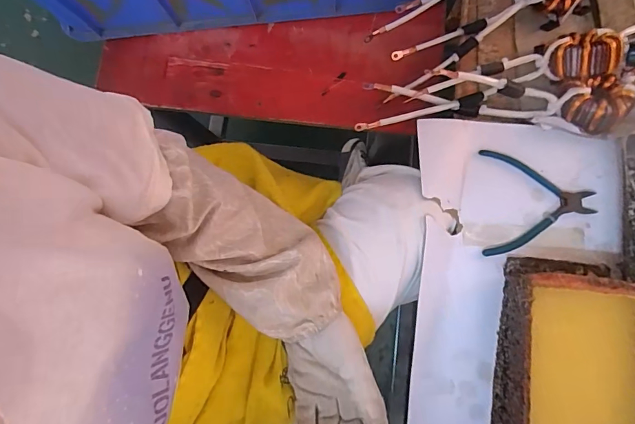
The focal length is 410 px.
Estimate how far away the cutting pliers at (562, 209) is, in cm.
50.2
